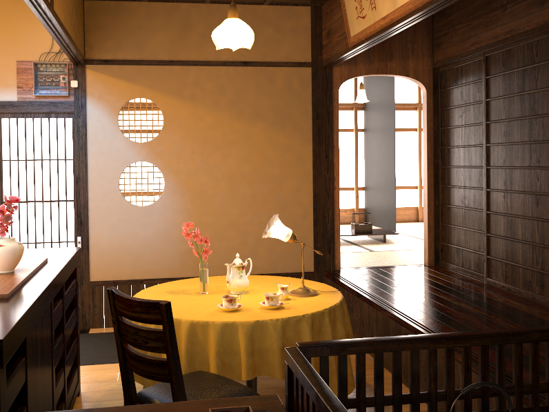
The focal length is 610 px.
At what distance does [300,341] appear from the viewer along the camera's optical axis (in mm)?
3345

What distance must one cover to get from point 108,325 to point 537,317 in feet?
12.0

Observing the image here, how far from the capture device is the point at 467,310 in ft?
14.7

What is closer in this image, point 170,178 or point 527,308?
point 527,308

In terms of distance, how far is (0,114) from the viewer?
5.40 metres

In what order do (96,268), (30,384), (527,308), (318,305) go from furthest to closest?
(96,268) > (527,308) > (318,305) > (30,384)

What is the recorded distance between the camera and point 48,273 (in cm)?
309

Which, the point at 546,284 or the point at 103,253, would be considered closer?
the point at 546,284

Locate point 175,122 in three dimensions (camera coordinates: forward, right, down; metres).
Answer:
(5.71, -0.93, -0.79)

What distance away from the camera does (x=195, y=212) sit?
5803 mm

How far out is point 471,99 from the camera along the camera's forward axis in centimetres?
561

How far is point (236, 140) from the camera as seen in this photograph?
5.83 meters

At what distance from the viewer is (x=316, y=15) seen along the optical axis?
232 inches

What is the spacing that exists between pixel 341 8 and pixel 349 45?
18.9 inches

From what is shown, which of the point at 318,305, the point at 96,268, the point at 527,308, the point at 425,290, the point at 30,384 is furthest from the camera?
the point at 96,268

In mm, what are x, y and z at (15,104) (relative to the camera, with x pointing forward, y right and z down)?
(5401, -2341, -915)

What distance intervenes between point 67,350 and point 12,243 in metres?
0.99

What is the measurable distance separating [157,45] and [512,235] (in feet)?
11.6

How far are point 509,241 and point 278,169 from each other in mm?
2159

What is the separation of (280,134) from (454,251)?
2040mm

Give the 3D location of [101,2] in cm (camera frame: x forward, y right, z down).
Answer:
(549, -160, -187)

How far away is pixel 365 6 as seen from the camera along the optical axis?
4.59m

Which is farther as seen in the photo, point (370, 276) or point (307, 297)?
point (370, 276)
